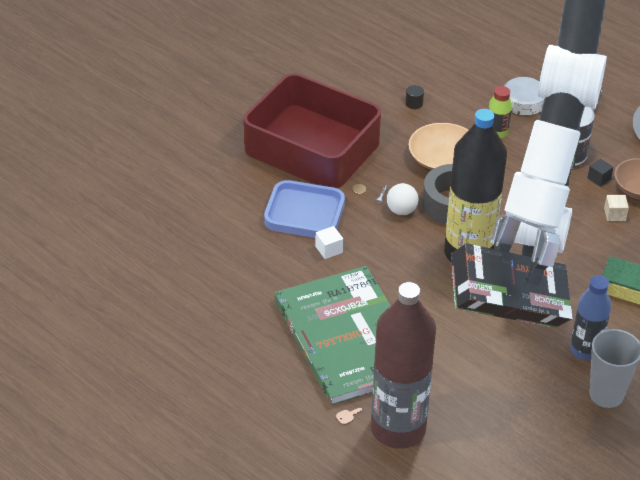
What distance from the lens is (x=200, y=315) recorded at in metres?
2.576

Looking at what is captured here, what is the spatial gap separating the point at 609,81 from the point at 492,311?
1055mm

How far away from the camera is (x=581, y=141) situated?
2806mm

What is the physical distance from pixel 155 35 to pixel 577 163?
909 millimetres

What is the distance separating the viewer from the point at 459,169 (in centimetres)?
252.6

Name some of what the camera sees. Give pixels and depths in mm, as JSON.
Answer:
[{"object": "cube", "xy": [616, 207], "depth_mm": 2732}, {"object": "bin", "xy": [312, 130], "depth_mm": 2919}]

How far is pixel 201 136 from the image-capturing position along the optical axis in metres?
2.907

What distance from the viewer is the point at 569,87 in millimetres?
2098

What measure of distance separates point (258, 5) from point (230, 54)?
0.580 feet

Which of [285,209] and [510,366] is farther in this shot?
[285,209]

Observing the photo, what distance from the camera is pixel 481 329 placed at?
256.2 centimetres

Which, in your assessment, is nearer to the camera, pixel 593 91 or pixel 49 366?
pixel 593 91

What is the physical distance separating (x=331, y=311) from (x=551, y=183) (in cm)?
58.1

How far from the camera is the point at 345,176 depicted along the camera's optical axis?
280.7 cm

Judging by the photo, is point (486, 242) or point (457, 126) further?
point (457, 126)

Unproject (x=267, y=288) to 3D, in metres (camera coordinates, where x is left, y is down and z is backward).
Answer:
(0.090, 0.083, -2.623)

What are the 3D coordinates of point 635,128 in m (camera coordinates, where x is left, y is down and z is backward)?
(-0.602, -0.213, -2.917)

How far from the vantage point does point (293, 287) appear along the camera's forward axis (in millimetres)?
2599
